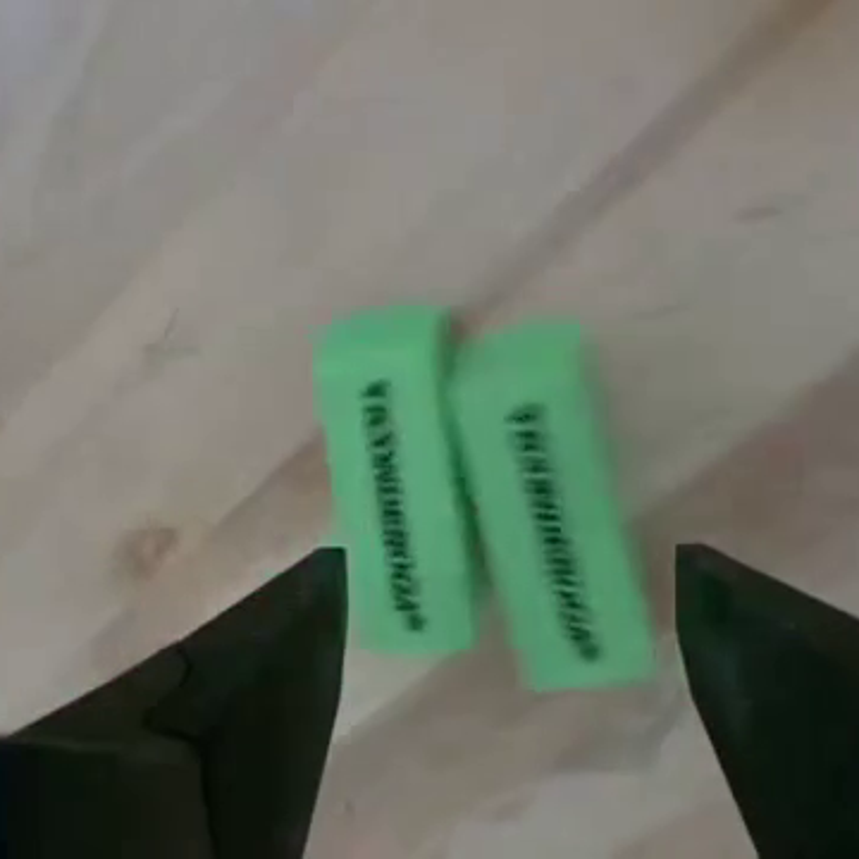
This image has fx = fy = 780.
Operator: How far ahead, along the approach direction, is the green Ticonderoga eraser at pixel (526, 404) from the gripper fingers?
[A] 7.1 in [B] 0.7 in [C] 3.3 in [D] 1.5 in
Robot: B
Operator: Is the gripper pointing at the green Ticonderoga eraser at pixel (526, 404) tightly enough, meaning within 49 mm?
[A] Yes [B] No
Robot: A
